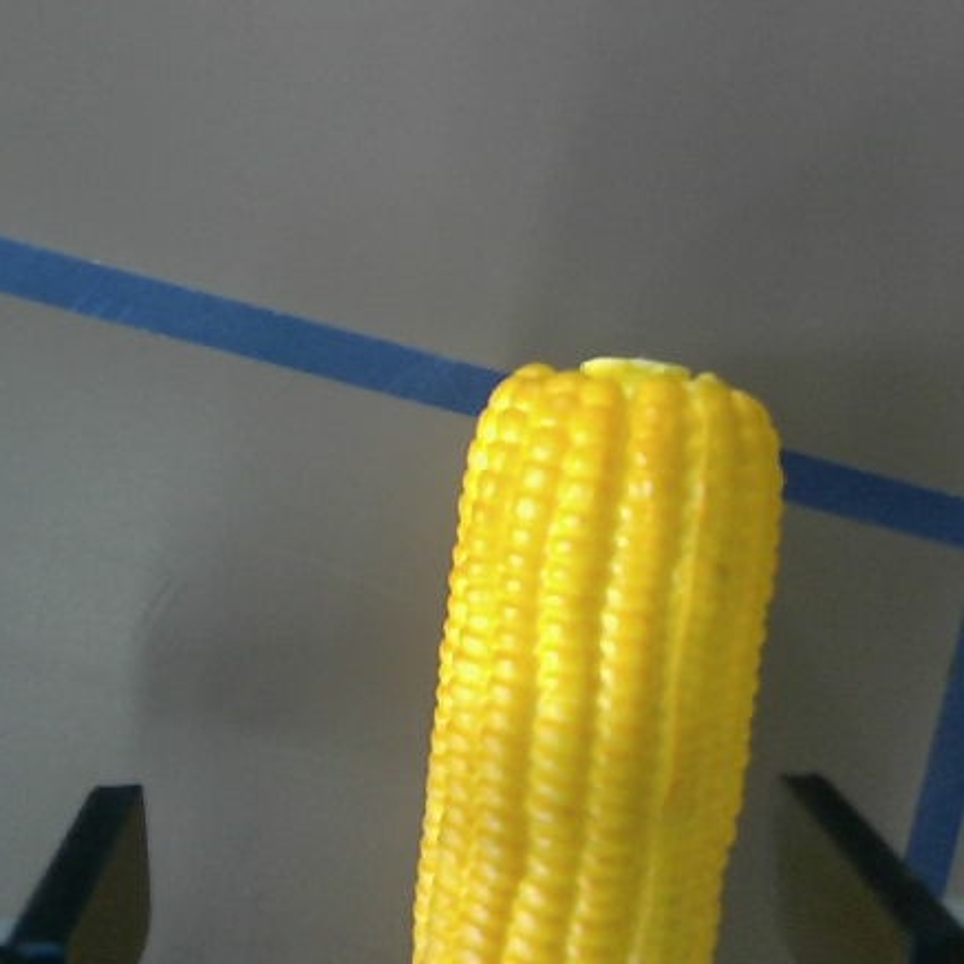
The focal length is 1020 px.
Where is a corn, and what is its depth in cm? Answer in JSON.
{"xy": [620, 488], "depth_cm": 14.9}
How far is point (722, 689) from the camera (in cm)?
15.1
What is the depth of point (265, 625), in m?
0.191
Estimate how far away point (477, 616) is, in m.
0.159
